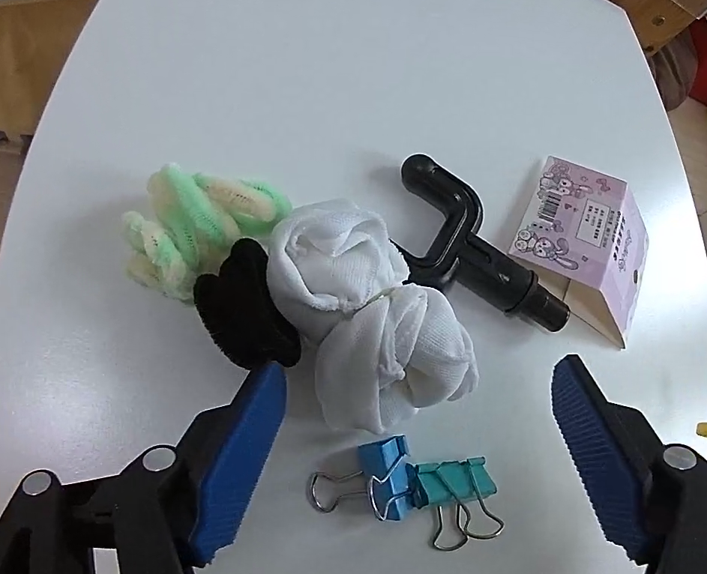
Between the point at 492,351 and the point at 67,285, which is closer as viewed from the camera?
the point at 67,285

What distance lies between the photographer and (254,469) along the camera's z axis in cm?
9.4

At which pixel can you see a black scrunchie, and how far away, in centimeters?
(241, 306), 11.9 centimeters

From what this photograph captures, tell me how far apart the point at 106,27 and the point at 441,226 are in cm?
16.8

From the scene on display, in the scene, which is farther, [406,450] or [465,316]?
[465,316]

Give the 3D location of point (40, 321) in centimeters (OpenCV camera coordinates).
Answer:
(-10.2, 1.3, 12.5)

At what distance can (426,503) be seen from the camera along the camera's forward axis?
0.443 feet

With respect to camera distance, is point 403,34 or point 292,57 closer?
point 292,57

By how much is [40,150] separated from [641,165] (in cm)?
29.4

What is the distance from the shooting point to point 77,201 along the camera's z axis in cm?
13.7

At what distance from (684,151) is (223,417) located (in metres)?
1.41

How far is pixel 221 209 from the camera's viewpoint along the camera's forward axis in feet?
0.40

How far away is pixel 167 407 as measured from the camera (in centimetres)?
13.1

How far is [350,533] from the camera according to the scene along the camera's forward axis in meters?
0.13

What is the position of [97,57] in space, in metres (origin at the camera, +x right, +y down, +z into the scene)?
(-0.109, -0.089, 0.151)

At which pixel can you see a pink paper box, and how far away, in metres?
(594, 237), 0.169 metres

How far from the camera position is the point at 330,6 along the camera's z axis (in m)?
0.19

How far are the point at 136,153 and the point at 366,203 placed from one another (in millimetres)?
87

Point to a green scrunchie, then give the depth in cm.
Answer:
[188, 221], 11.8 cm

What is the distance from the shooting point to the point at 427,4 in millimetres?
205
